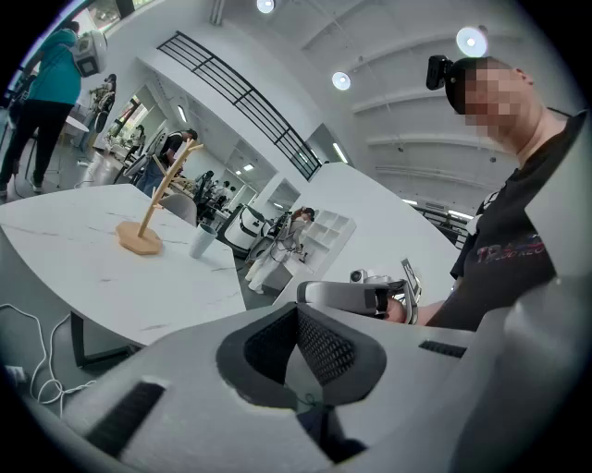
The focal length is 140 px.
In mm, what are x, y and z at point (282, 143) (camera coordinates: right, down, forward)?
(-384, -2562, 3496)

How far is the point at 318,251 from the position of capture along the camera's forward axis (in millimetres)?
2442

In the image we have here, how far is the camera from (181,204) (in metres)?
1.022

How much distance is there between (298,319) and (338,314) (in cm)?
3.0

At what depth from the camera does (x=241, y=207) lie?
300.4 centimetres

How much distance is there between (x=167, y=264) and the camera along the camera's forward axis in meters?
0.323

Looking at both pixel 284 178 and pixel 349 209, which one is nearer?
pixel 349 209

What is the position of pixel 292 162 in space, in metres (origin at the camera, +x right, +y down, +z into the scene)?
(-0.106, -2.159, 3.853)

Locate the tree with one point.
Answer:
[159,196]

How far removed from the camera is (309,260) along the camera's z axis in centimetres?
246.1

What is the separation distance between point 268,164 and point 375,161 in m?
4.469

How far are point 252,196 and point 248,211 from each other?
2296mm

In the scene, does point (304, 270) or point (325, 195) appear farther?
point (325, 195)

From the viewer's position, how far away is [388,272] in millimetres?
1706

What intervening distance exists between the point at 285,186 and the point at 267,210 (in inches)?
40.16

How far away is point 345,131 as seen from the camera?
396.4 cm

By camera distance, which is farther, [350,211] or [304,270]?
[350,211]

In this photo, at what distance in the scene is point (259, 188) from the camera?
456.4 centimetres
